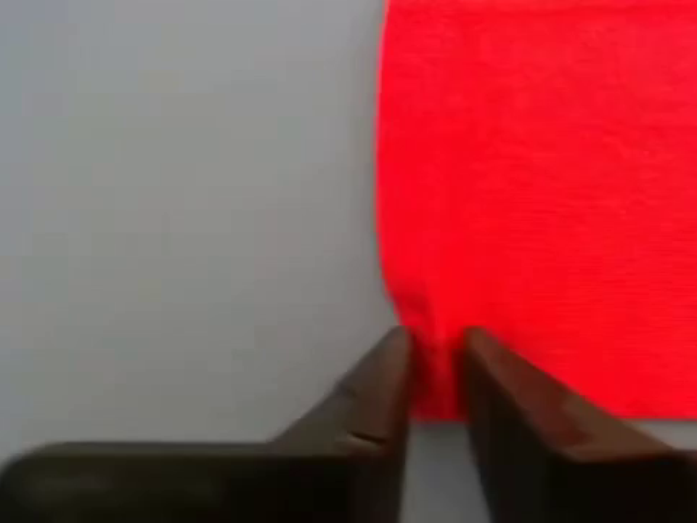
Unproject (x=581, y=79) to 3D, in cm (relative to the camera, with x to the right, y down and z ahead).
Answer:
(6.0, -4.7, 11.8)

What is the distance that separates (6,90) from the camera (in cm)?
16.8

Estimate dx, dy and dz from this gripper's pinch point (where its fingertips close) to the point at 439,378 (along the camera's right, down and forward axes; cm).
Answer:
(0.0, 0.8, 0.2)

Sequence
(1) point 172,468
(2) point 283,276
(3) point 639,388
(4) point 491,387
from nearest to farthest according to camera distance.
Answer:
(1) point 172,468
(4) point 491,387
(3) point 639,388
(2) point 283,276

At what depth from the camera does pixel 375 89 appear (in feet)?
0.451

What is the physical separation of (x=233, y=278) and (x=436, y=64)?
0.080m

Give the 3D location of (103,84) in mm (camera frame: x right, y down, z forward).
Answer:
(-78, -56, 160)

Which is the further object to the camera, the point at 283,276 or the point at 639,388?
the point at 283,276

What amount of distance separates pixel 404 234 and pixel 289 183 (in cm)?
3.8

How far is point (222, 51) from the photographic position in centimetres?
15.3

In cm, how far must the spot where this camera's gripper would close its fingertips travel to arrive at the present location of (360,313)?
2.5

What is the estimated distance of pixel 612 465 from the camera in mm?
44

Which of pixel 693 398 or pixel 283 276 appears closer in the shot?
pixel 693 398

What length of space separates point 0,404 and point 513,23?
176 millimetres

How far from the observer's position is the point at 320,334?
12.5 centimetres

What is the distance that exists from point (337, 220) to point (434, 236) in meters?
0.028

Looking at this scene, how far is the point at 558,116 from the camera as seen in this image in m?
0.117

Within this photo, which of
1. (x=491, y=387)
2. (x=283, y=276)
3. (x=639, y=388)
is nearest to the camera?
(x=491, y=387)

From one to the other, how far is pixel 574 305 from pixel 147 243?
117mm

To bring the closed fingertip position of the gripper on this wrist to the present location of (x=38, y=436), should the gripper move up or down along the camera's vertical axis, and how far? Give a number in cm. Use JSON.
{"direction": "down", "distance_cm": 2.8}

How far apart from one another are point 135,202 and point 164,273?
0.081ft

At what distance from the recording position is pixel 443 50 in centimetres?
12.6

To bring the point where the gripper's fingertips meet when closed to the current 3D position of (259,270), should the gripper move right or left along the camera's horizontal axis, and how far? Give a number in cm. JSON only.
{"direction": "left", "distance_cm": 4.5}

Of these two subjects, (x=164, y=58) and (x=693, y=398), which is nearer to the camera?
(x=693, y=398)

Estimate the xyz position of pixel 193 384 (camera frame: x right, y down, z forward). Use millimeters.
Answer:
(-40, 32, 130)

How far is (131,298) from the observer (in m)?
0.140

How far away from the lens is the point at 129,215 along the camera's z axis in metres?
0.146
